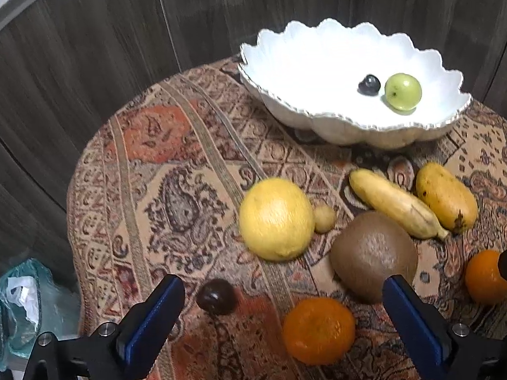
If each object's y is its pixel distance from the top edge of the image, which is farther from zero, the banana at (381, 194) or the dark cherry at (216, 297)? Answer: The dark cherry
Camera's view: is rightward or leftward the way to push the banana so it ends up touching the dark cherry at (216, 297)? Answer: Leftward
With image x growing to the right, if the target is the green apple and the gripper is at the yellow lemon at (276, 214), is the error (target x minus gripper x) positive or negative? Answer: Positive
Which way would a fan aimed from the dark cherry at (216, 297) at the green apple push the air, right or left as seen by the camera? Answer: Right
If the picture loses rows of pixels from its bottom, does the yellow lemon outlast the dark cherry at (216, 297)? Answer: Yes
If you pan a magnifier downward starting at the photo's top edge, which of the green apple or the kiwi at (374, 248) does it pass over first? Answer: The green apple
